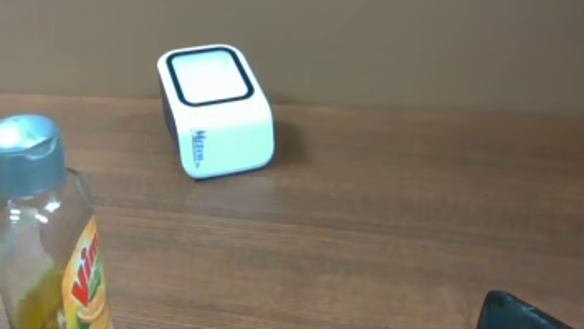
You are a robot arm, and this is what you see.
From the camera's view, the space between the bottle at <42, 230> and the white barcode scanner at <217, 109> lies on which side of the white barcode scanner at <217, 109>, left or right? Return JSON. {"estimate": "left"}
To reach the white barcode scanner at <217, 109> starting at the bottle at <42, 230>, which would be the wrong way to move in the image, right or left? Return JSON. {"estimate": "left"}
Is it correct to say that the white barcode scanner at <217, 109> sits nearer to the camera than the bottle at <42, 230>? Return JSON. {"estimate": "no"}
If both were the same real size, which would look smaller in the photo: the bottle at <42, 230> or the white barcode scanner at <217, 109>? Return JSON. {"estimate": "the white barcode scanner"}
